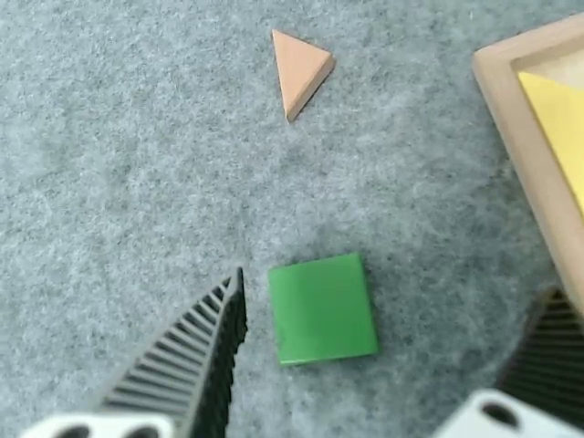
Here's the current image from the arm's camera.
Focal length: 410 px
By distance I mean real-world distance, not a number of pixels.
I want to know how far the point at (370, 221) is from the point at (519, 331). 6.1 centimetres
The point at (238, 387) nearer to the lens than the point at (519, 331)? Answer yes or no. no
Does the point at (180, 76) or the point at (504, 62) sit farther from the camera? the point at (180, 76)
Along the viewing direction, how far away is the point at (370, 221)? 15.7 centimetres
